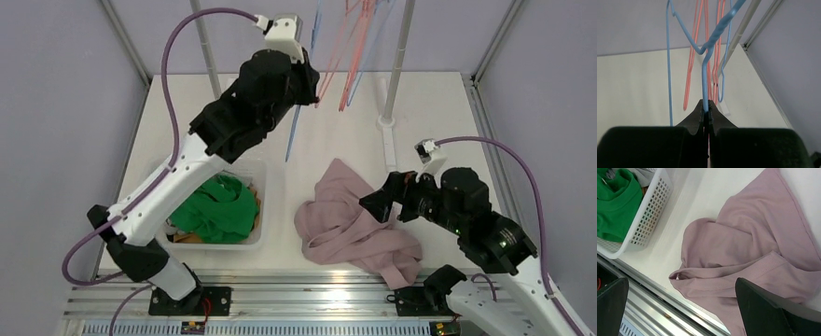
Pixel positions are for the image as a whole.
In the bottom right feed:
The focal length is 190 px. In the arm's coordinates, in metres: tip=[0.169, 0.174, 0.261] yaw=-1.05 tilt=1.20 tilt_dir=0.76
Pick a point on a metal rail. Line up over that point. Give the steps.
Metal rail: at (686, 318)
Going straight down, the gripper lands at: (750, 296)
Gap right in the image ≈ -0.141 m
Gap up in the image ≈ -0.043 m
Image right, in the arm's axes = (cos(yaw), sin(yaw)) = (cos(-1.05), sin(-1.05)) = (0.498, -0.867)
Image up, in the arm's axes = (-sin(yaw), cos(yaw)) = (0.867, 0.498)
Move = gap right × image right + gap up × image up = -0.141 × (0.498, -0.867) + (-0.043) × (0.867, 0.498) = (-0.107, 0.101) m
Target = tip + move = (0.169, 0.174) + (-0.107, 0.101) = (0.062, 0.275) m
Distance to move = √((-0.107)² + 0.101²) = 0.147 m
Lined up to begin with (within 0.02 m)? 0.147 ≥ 0.02, so no
